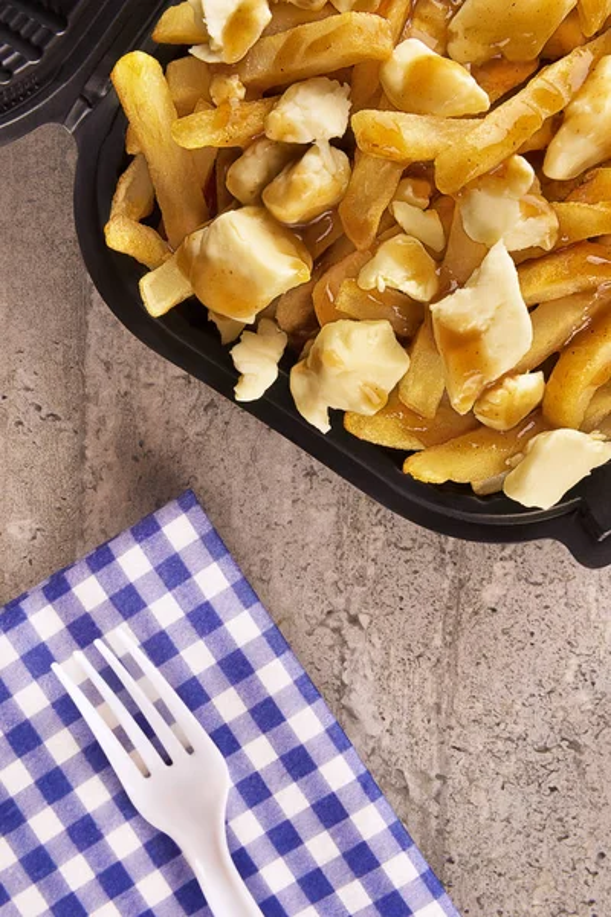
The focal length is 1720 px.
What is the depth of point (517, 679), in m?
0.577
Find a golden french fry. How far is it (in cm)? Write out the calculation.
Location: (159, 142)
Edges: (130, 52), (190, 231)
Size in pixels = sqrt((190 - 130)^2 + (231 - 52)^2) = 189 px
Real size ≈ 5.2 cm
Distance = focal length * real size / size in pixels = 1720 * 5.2 / 189 = 47.3 cm
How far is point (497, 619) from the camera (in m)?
0.577
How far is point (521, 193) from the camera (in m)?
0.455
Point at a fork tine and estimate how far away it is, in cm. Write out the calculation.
Location: (122, 717)
Edges: (77, 651), (158, 766)
Size in pixels = sqrt((158 - 77)^2 + (766 - 651)^2) = 141 px
Real size ≈ 4.4 cm
Distance = focal length * real size / size in pixels = 1720 * 4.4 / 141 = 53.7 cm
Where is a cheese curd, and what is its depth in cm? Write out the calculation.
Location: (481, 329)
Edges: (459, 413), (504, 246)
Size in pixels = sqrt((504 - 459)^2 + (413 - 246)^2) = 173 px
Real size ≈ 4.6 cm
Distance = focal length * real size / size in pixels = 1720 * 4.6 / 173 = 45.7 cm
